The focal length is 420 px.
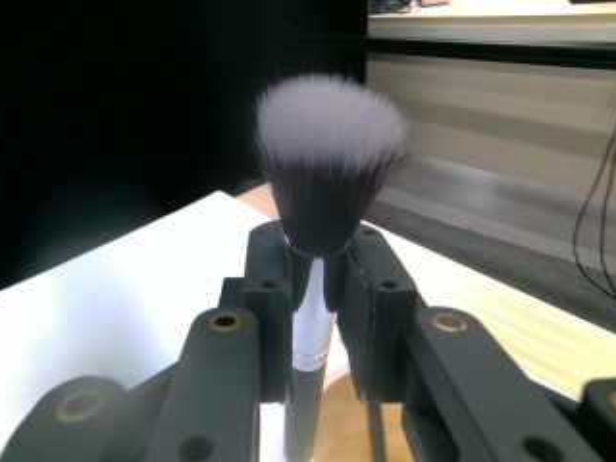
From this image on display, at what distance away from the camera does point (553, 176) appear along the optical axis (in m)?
1.348

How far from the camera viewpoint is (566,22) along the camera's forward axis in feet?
3.427

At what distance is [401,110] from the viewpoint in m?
1.618

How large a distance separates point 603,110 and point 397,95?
646 mm

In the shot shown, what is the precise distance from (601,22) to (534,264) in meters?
0.779

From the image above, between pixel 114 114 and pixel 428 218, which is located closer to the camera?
pixel 114 114

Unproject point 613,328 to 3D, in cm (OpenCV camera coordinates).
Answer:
(85.7, 27.5, 124.5)

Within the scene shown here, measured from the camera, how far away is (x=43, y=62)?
0.934 m

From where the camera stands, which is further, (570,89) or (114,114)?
(570,89)

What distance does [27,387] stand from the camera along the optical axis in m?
0.348

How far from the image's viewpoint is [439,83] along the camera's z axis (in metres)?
1.462

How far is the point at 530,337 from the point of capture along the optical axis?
1.255 feet

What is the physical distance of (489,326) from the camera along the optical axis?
1.306 ft

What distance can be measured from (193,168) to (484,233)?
111.1 centimetres

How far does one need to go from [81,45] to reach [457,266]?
3.336 feet

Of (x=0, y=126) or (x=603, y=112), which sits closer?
(x=0, y=126)

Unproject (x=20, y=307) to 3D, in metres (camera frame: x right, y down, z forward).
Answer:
(-0.321, 0.085, 0.440)
